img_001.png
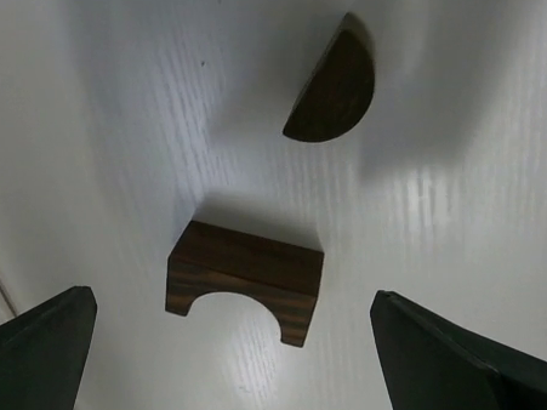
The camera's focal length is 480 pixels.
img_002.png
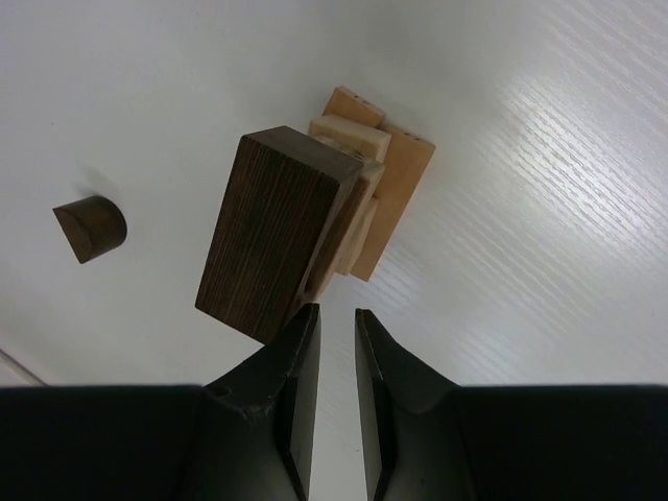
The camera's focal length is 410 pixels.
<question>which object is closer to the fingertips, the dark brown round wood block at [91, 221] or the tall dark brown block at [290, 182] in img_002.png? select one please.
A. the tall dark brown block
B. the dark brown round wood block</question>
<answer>A. the tall dark brown block</answer>
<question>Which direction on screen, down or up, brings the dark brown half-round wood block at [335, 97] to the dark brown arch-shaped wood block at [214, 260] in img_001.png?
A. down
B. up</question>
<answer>A. down</answer>
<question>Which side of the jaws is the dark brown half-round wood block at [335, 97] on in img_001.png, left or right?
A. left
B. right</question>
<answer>B. right</answer>
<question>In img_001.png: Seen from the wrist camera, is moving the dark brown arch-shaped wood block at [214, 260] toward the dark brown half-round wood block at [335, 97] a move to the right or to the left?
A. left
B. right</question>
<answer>B. right</answer>
